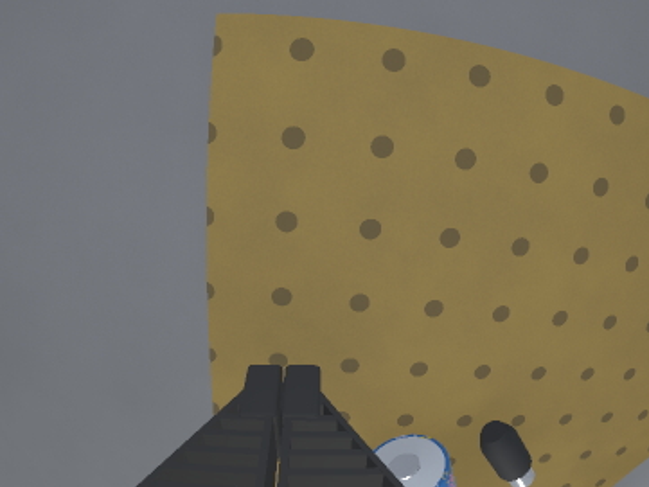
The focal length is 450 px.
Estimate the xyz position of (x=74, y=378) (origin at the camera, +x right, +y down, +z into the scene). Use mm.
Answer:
(-97, 49, 149)

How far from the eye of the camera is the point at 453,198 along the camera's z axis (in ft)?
0.416

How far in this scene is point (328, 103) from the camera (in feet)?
0.384

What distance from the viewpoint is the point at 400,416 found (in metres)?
0.156

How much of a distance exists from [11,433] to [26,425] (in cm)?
1.5

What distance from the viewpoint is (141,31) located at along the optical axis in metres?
0.108

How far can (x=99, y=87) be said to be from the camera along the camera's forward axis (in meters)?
0.113

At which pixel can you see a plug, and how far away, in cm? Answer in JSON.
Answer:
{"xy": [507, 453], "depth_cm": 14.4}

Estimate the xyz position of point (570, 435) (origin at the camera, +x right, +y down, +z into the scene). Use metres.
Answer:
(0.110, 0.082, 0.164)

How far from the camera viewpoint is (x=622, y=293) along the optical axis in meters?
0.139

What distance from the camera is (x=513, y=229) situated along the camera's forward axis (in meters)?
0.130

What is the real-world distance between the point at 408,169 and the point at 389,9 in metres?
0.045

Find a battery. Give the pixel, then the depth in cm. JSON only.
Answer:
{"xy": [426, 478], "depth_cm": 13.6}

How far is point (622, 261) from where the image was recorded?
0.441 feet

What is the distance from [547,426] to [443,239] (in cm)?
10.1
